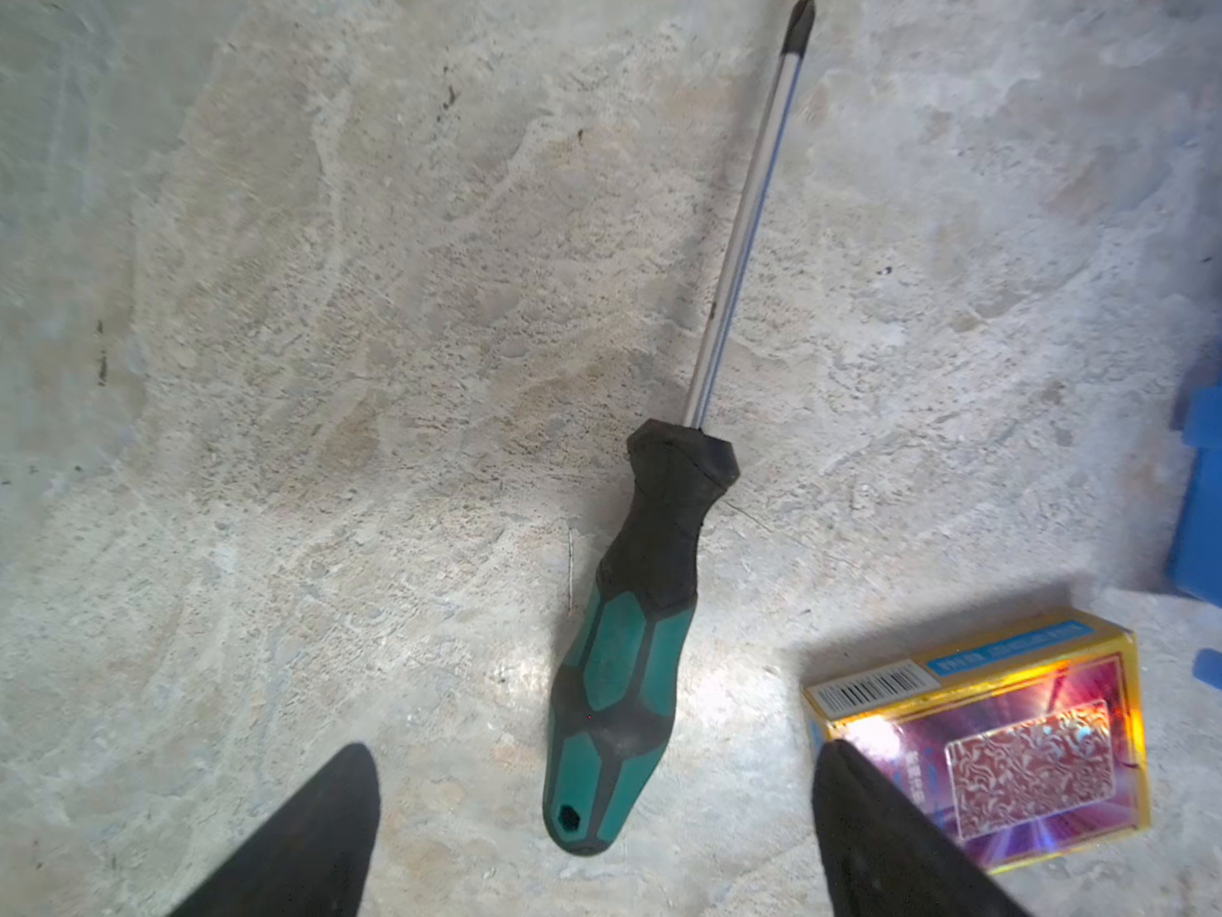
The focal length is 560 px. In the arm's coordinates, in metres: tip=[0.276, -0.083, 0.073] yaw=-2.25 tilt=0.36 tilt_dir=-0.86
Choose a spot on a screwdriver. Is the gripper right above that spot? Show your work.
Screwdriver: pixel (627, 679)
Where the gripper would land: (586, 635)
Gap right in the image ≈ 0.010 m
Gap up in the image ≈ -0.007 m
Image right, in the arm's axes = (cos(yaw), sin(yaw)) = (cos(-2.25), sin(-2.25)) = (-0.628, -0.778)
Image up, in the arm's axes = (-sin(yaw), cos(yaw)) = (0.778, -0.628)
Move = gap right * image right + gap up * image up = 0.010 * (-0.628, -0.778) + (-0.007) * (0.778, -0.628) = (-0.012, -0.003) m
New position = tip + move = (0.276, -0.083) + (-0.012, -0.003) = (0.264, -0.086) m
Length of the move = sqrt((-0.012)^2 + (-0.003)^2) = 0.012 m
Lined up (within 0.02 m)? 0.012 < 0.02, so yes
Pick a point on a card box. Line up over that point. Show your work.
Card box: pixel (1032, 749)
Where the gripper would land: (586, 635)
Gap right in the image ≈ 0.124 m
Gap up in the image ≈ -0.035 m
Image right, in the arm's axes = (cos(yaw), sin(yaw)) = (cos(-2.25), sin(-2.25)) = (-0.628, -0.778)
Image up, in the arm's axes = (-sin(yaw), cos(yaw)) = (0.778, -0.628)
Move = gap right * image right + gap up * image up = 0.124 * (-0.628, -0.778) + (-0.035) * (0.778, -0.628) = (-0.105, -0.074) m
New position = tip + move = (0.276, -0.083) + (-0.105, -0.074) = (0.171, -0.157) m
Length of the move = sqrt((-0.105)^2 + (-0.074)^2) = 0.128 m
Lined up already (within 0.02 m)? 0.128 >= 0.02, so no
